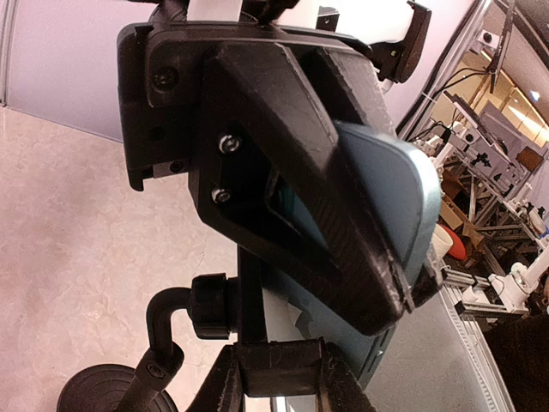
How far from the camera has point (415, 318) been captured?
1.792 ft

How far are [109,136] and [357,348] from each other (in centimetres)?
75.1

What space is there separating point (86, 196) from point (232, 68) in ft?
1.56

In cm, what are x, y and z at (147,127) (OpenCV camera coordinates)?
(-3.9, -2.5, 8.6)

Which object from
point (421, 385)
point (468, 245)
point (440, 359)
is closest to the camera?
point (421, 385)

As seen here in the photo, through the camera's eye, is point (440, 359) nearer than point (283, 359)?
No

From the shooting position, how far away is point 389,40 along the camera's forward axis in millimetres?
327

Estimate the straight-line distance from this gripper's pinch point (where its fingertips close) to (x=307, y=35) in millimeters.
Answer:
112

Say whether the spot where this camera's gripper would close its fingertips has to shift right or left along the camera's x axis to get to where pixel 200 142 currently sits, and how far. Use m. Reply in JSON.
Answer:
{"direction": "left", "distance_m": 0.024}

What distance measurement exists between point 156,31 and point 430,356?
2.025ft

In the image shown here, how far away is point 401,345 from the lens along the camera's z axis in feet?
1.55

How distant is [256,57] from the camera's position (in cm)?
6.9

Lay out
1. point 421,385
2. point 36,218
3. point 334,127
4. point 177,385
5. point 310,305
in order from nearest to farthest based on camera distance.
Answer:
1. point 334,127
2. point 310,305
3. point 177,385
4. point 36,218
5. point 421,385

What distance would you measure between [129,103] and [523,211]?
11.373 feet

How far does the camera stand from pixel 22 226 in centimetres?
33.0

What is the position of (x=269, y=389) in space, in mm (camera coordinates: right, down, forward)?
(-2, 50, 74)

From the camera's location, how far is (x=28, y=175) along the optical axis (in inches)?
15.68

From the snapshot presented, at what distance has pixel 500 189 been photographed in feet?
10.01

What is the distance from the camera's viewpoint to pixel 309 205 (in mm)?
68

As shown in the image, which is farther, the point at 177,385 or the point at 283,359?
the point at 177,385

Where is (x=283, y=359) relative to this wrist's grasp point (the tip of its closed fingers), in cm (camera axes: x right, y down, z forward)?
(0.1, -0.7, -1.5)

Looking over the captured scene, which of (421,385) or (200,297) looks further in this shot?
(421,385)

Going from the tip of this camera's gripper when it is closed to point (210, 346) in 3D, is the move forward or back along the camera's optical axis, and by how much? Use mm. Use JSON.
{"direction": "forward", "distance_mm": 250}

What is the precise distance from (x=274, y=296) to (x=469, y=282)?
85.6cm

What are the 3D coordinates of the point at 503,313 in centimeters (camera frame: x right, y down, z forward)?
(67.6, 31.7, 68.3)

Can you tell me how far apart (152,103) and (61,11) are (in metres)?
0.70

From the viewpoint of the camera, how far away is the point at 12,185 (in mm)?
365
